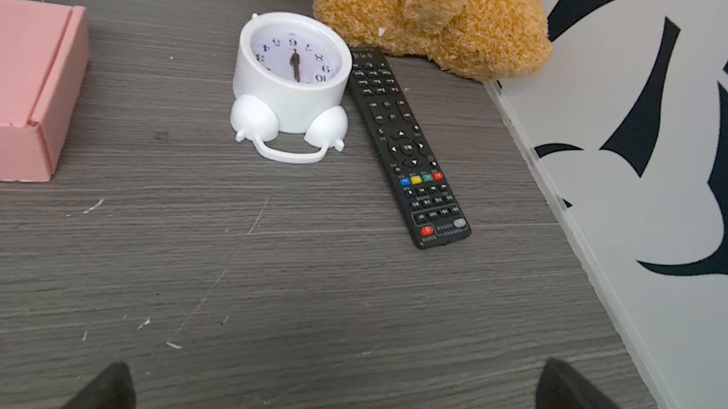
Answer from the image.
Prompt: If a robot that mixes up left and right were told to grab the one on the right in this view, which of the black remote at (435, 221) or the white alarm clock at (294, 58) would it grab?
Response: the white alarm clock

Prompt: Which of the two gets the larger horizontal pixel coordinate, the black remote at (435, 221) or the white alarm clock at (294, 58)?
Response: the black remote

